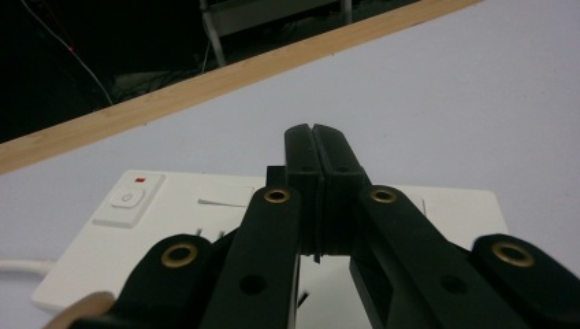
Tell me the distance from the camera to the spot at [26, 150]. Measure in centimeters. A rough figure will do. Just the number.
30
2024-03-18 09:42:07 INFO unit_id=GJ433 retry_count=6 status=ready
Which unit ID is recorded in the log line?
GJ433
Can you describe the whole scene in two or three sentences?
A black two-fingered gripper with brass-coloured rings at its joints is held closed over a white power strip on a pale tabletop. The table has a light wooden edge, and beyond it is a dark area with some cables and part of a pale frame.
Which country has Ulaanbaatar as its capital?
Mongolia
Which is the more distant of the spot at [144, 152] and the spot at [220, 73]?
spot at [220, 73]
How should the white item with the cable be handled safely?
Keep it dry, don't poke anything metal into its sockets, and avoid pulling it by its cable.
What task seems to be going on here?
The gripper seems to be positioned to work with the power strip, perhaps to press its switch or handle a plug.
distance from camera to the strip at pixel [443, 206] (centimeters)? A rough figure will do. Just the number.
14
